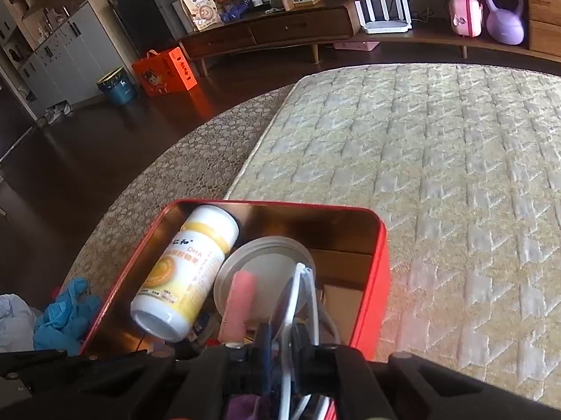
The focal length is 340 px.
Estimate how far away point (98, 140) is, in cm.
211.2
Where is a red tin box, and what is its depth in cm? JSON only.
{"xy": [346, 242], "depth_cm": 23.8}
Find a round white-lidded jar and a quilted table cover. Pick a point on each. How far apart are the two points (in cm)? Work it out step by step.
Round white-lidded jar: at (167, 303), depth ≈ 20.6 cm
Quilted table cover: at (507, 184), depth ≈ 24.9 cm
Offset in the image plane ≈ 29.1 cm
Depth offset = 24.9 − 20.6 = 4.3 cm
Straight-line distance = √(offset in the image plane² + depth offset²) = √(29.1² + 4.3²) = 29.4 cm
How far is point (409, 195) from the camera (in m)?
0.278
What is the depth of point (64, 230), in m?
1.527
